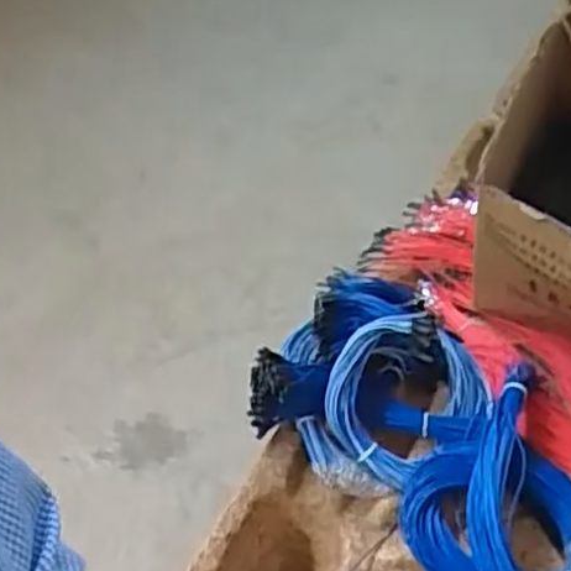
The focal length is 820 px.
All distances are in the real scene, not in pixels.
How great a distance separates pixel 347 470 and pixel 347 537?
3.20 inches

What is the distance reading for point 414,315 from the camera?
3.617ft

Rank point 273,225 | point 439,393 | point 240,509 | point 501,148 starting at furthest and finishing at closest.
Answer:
1. point 273,225
2. point 501,148
3. point 439,393
4. point 240,509

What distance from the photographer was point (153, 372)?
1.318 m

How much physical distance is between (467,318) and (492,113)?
0.437 m

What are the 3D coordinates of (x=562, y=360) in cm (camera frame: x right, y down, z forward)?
(38.0, 10.2, 115.0)

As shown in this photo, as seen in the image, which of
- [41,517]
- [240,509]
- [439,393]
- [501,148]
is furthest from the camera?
[501,148]

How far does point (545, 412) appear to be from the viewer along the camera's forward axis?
107.2cm

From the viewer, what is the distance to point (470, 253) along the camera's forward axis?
1244mm

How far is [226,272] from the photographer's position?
55.01 inches

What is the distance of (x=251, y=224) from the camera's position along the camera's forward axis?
138.7 centimetres

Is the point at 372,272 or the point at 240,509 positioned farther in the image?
the point at 372,272

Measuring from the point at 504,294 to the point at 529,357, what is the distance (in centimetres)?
9.2

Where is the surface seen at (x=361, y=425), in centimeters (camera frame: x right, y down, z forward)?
(9.6, 17.7, 105.0)

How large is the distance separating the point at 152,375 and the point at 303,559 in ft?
1.297

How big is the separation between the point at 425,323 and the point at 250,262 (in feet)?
1.247

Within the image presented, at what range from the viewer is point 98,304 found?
157.8cm

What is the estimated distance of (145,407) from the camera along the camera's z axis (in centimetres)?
129.1

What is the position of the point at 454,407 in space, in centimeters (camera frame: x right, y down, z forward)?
(22.6, 16.3, 112.0)

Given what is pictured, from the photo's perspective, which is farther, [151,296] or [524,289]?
[151,296]

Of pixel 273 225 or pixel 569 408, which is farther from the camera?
pixel 273 225

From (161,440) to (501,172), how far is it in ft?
2.197

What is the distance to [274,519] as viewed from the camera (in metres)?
1.050
